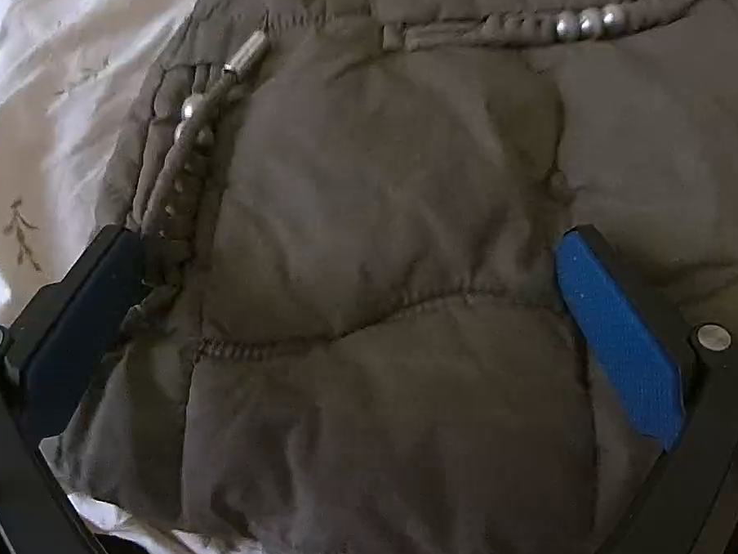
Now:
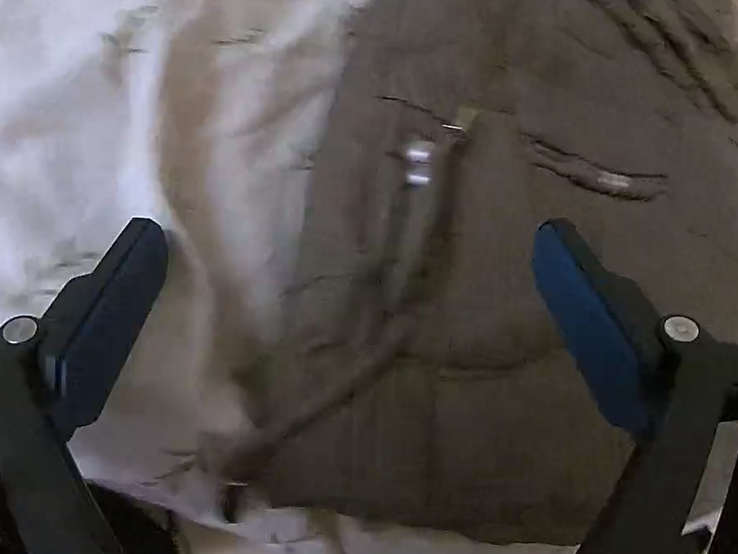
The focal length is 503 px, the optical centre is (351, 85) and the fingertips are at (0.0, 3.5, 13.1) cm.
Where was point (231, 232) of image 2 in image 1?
[62, 238]
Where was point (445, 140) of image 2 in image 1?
[216, 84]
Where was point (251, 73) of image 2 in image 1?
[82, 102]
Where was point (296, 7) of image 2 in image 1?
[146, 31]
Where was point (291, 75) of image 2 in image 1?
[122, 89]
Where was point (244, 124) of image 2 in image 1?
[74, 146]
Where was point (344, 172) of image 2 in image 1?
[116, 154]
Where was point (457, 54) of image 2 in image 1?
out of view
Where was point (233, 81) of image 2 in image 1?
[65, 116]
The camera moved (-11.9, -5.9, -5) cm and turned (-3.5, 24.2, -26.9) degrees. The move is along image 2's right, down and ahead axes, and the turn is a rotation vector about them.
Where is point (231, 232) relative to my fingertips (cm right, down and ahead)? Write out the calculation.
In image 1: (62, 238)
Lens distortion: too large to triangulate
Depth by eye ≈ 13.8 cm
Right of the camera ≈ -3.5 cm
Down from the camera ≈ 4.2 cm
From the fingertips = (right, down, depth) - fingertips = (-3.5, 4.2, 13.8) - (0.0, 3.5, 13.1) = (-3.5, 0.7, 0.7) cm
Between the fingers? maybe
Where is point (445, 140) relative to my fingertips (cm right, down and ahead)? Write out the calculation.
In image 1: (216, 84)
Lens distortion: small
Corrected for the turn = (216, 84) rotated by (3.5, -24.2, 26.9) degrees = (-23, -84)
Shift in x = -23 - 445 = -468 px
Pixels from centre = -23 - 351 = -374 px
Depth = (focal length · move right - pixels from centre · move ahead) / shift = (503 · (-11.9) - (-374) · (-5)) / (-468) = (-5985.7 - 1870) / (-468) = -7855.7 / (-468) = 16.8 cm
Right of the camera = (x - centre x) · depth / focal length = (445 - 351) · 16.8 / 503 = 3.1 cm
Down from the camera = (y - centre y) · depth / focal length = (140 - 85) · 16.8 / 503 = 1.8 cm
From the fingertips = (right, down, depth) - fingertips = (3.1, 1.8, 16.8) - (0.0, 3.5, 13.1) = (3.1, -1.7, 3.7) cm
Between the fingers? no
